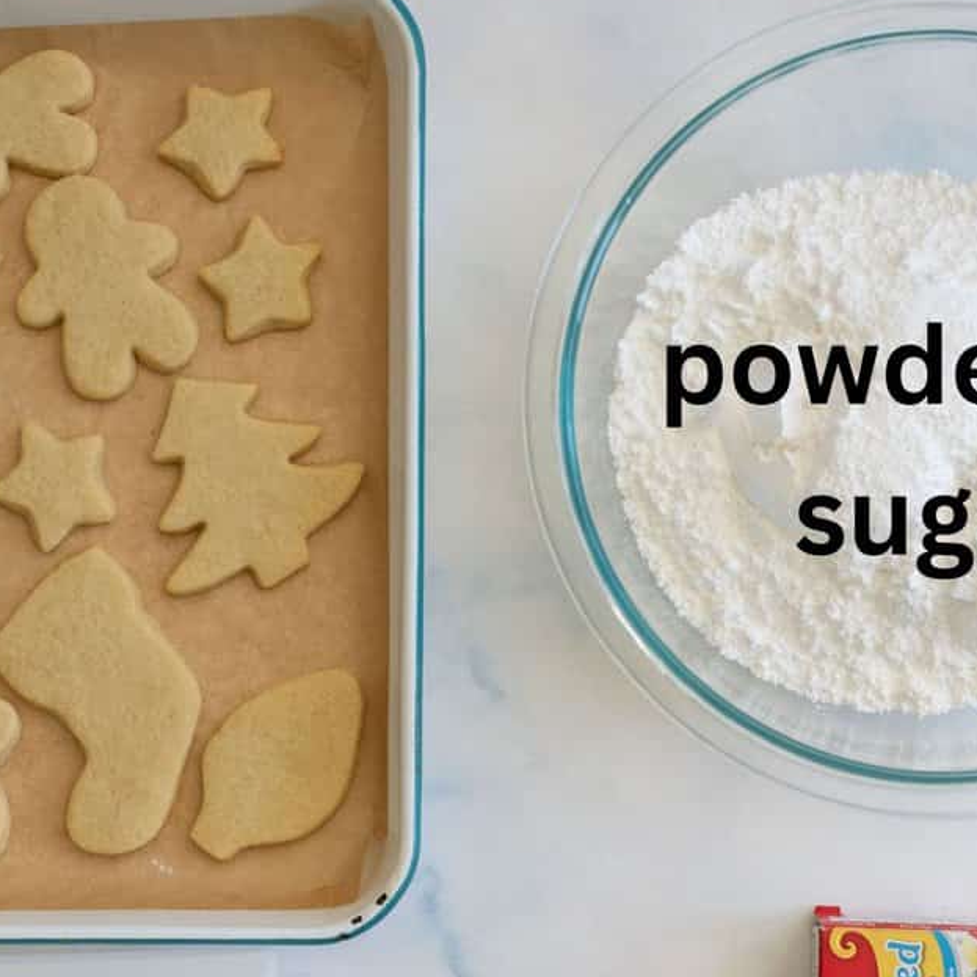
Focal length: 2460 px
[INFO] the sugar cookie at (105, 697) camera distance: 791mm
[INFO] depth of pixel (112, 121): 801mm
[INFO] pixel (711, 33) camera range: 816mm
[INFO] pixel (83, 99) depth estimate: 795mm
[INFO] distance between the sugar cookie at (105, 697) and pixel (83, 99): 193mm
[INFO] depth at pixel (283, 162): 796mm
[INFO] Euclidean pixel (711, 33)–pixel (112, 121): 199mm
